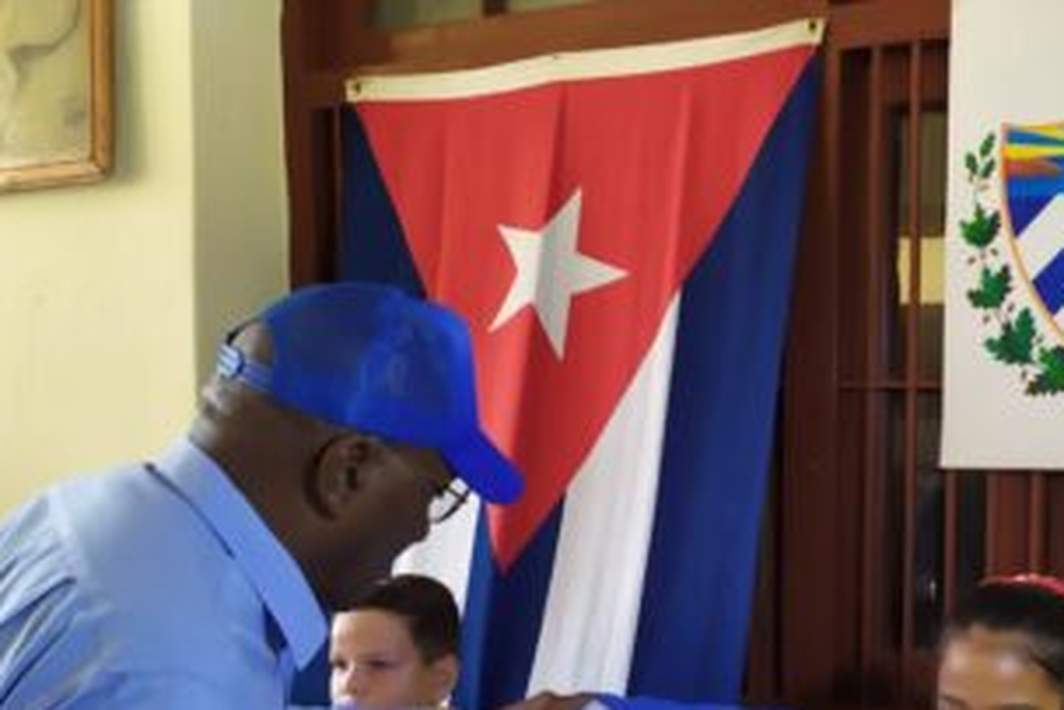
> I'm curious how long the blue baseball cap is. Round it. Write numbers in words.
twenty-nine centimetres
